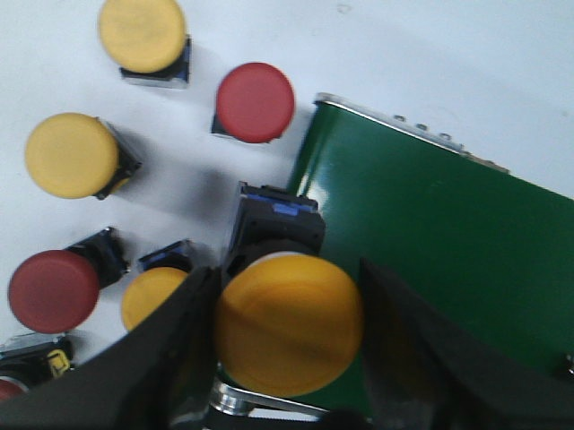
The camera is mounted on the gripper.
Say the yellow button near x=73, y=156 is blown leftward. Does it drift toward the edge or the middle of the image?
The edge.
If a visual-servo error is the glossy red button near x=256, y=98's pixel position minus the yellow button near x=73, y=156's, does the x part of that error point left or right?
Right.
